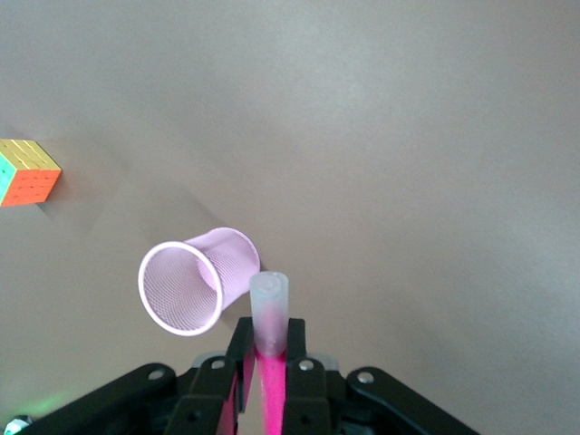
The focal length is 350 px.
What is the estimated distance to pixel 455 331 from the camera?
345mm

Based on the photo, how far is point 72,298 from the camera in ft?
1.620

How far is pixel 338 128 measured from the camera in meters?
0.347

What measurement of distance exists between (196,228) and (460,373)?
32.4 centimetres

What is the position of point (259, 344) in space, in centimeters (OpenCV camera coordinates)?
(-1.4, 5.4, 15.3)

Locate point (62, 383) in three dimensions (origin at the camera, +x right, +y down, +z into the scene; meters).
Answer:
(-0.348, 0.246, 0.528)

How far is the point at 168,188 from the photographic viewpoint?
41.7 centimetres

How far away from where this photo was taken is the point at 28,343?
53.7 centimetres

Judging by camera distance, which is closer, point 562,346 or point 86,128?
point 562,346

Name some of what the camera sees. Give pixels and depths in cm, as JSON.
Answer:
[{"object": "colour cube", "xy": [28, 171], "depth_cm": 42.3}, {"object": "pink marker", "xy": [269, 314], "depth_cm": 14.4}, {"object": "pink cup", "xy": [191, 281], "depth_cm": 40.0}]

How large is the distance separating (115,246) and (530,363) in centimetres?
48.4

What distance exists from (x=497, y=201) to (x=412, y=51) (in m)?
0.156

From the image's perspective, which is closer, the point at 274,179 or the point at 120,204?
the point at 274,179

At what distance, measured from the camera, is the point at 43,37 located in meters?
0.436

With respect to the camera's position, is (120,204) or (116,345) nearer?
(120,204)

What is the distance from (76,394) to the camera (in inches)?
20.57

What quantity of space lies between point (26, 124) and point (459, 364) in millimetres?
602

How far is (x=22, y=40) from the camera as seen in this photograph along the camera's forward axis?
44.6 centimetres
